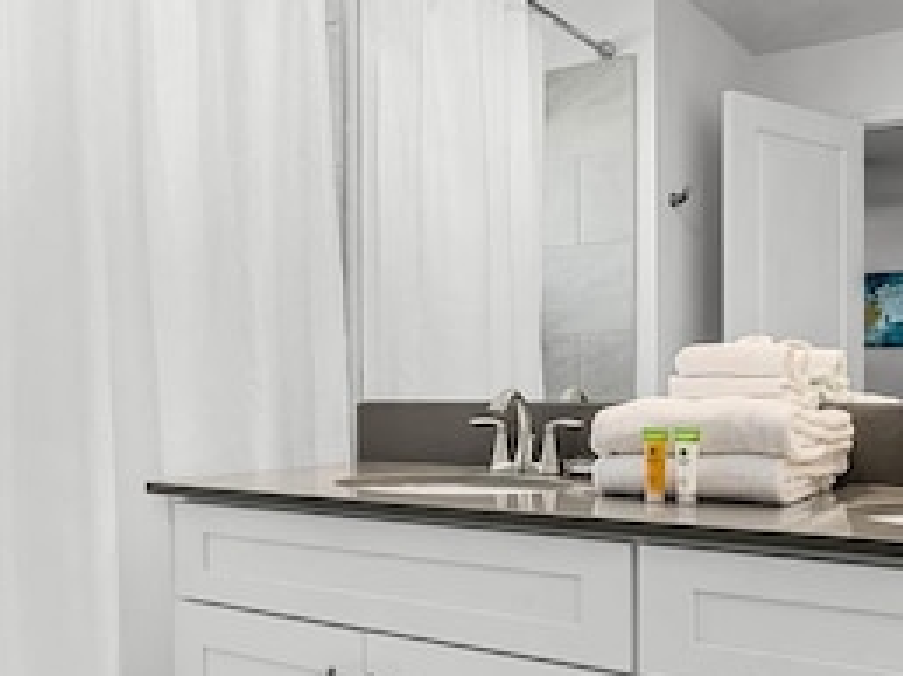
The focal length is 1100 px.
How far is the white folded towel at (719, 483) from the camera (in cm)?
144.1
